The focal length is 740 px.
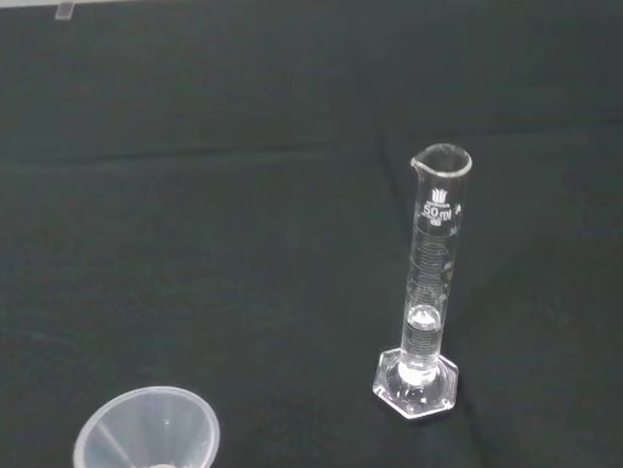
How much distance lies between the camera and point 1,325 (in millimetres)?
569

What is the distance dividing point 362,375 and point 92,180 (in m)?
0.33

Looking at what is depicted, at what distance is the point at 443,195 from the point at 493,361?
194 millimetres

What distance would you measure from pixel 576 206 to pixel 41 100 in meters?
0.55

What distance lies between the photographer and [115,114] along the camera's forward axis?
77.2 cm

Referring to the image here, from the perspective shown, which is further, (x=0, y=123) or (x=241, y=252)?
(x=0, y=123)

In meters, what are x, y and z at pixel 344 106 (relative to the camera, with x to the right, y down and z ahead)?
(0.035, -0.136, 0.784)

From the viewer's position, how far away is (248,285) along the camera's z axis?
0.60 m

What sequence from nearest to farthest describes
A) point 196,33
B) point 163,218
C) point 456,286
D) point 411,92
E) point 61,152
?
point 456,286 < point 163,218 < point 61,152 < point 411,92 < point 196,33

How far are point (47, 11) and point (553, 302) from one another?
709 mm

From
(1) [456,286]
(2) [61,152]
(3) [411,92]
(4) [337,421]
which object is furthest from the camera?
(3) [411,92]

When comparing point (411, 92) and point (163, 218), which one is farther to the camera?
point (411, 92)

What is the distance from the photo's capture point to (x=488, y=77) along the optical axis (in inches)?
32.57

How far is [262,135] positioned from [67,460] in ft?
1.22

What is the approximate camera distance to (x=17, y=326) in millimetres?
568

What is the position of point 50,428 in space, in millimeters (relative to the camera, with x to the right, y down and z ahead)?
(-173, 129, 503)

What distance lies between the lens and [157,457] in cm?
36.5

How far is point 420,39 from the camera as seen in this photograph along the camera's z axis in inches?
35.02

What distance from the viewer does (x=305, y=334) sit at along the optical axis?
1.827ft

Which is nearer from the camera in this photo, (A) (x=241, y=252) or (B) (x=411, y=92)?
(A) (x=241, y=252)

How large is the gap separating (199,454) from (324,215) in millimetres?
334

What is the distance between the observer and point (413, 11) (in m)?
0.94

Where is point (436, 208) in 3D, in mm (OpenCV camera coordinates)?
(68, -14, 400)
